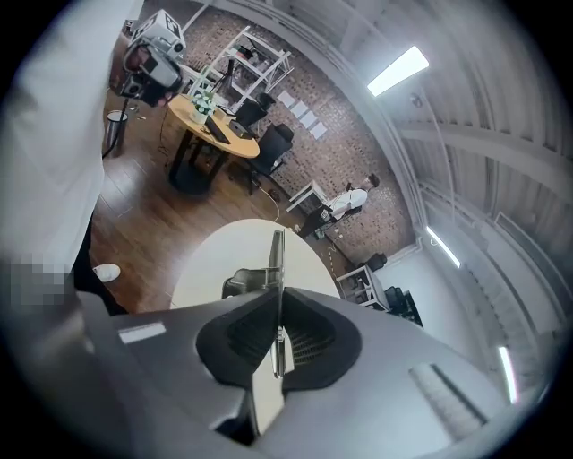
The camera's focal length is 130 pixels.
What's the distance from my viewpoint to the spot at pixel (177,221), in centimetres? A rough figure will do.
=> 85 centimetres
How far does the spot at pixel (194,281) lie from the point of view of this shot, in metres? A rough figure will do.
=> 0.26 metres
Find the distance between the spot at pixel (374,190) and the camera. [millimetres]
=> 2158 millimetres
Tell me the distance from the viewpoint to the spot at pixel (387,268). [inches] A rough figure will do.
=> 111 inches
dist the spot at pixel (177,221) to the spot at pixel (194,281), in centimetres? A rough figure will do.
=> 86 centimetres
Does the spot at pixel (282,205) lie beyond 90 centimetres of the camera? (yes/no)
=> yes
